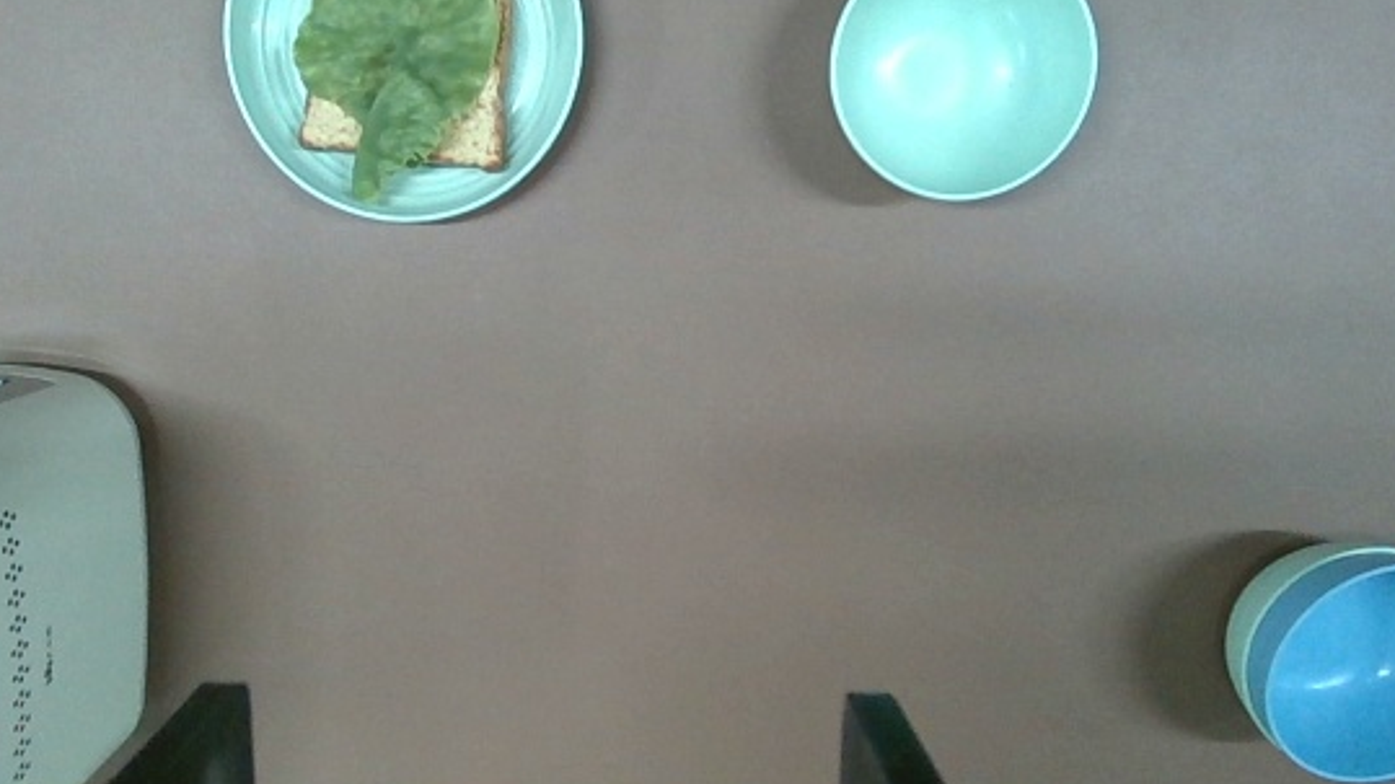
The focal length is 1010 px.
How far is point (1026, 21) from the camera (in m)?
0.528
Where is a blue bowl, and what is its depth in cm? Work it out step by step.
Location: (1360, 666)
Opposite edges: (1327, 544), (1327, 777)
Apparent span = 777 - 544 = 233 px
Physical span ≈ 13.0 cm
Distance from the camera = focal length · physical span / apparent span = 1010 · 13.0 / 233 = 56.4 cm
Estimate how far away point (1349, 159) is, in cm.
55.9
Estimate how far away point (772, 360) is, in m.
0.593
